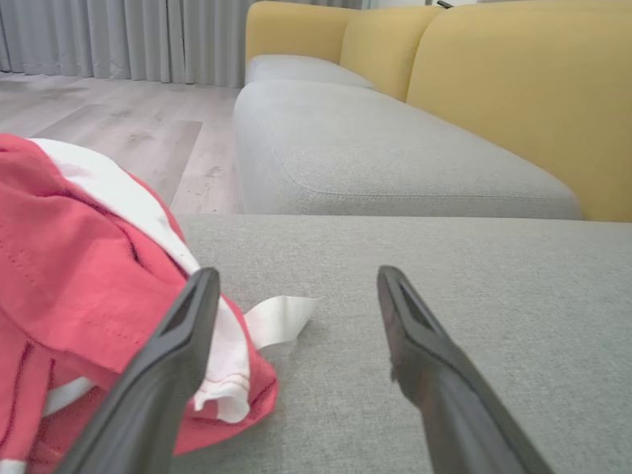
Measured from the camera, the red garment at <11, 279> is 12.7 centimetres away.
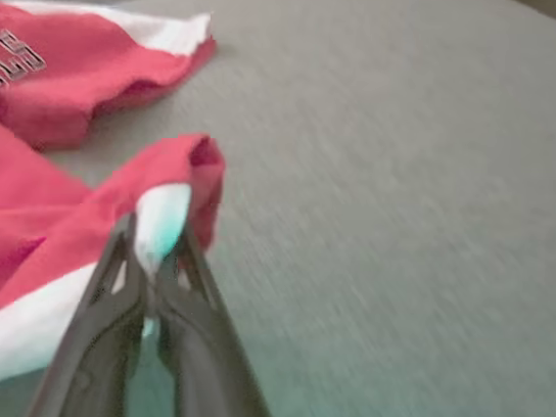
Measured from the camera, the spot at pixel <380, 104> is 25.6 centimetres away.
